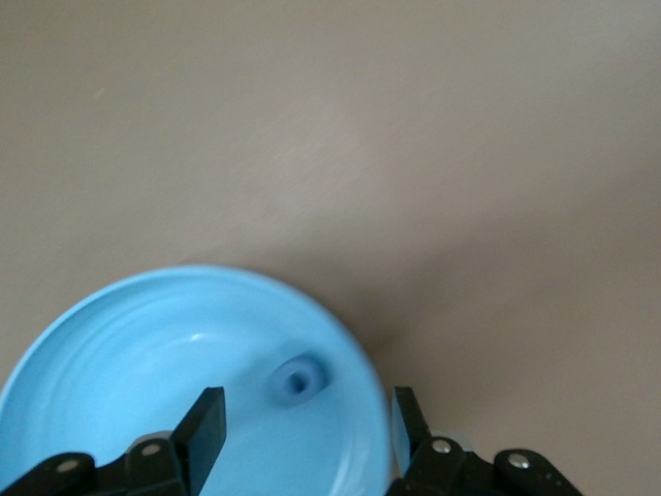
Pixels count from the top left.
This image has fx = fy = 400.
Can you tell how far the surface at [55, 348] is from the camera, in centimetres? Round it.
The camera is 20 centimetres from the surface at [55, 348].
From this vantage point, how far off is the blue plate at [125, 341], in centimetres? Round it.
Depth: 21 centimetres.
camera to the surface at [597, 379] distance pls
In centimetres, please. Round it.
About 24 centimetres from the camera.
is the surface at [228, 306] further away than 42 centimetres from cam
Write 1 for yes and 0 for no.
0
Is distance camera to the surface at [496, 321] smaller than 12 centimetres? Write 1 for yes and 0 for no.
0
